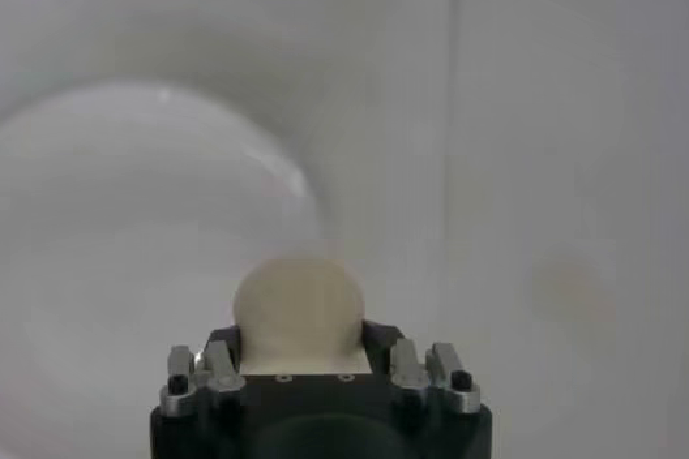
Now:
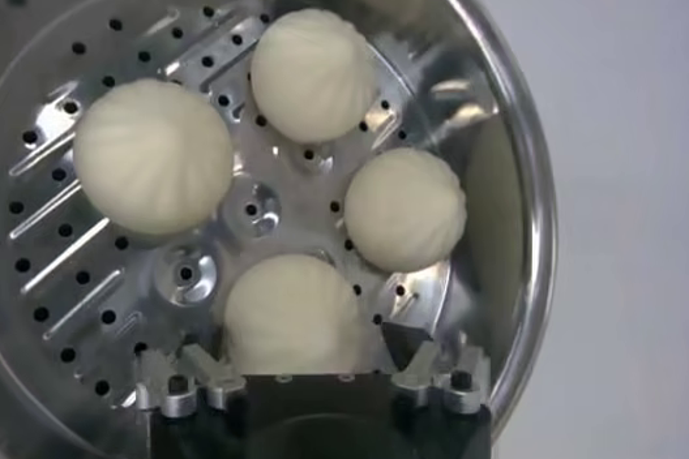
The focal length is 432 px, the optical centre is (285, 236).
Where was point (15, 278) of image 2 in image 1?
out of view
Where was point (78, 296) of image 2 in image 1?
out of view
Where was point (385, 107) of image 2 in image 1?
out of view
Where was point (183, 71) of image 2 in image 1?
out of view
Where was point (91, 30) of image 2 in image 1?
out of view
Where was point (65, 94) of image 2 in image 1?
out of view
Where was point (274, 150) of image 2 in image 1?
out of view
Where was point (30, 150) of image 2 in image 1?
out of view
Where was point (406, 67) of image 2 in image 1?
out of view
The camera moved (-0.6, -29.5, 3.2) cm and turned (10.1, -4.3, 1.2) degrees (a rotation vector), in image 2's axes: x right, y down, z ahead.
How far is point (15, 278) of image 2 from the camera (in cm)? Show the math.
In image 1: out of view, so can't triangulate
Depth ≈ 20.2 cm
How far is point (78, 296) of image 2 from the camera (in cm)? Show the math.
In image 1: out of view, so can't triangulate
Depth ≈ 21.1 cm
